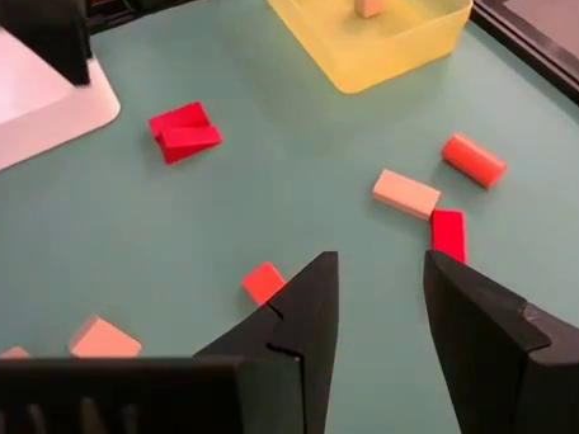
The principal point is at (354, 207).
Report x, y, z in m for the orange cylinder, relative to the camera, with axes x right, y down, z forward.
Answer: [0.114, -0.047, 0.418]
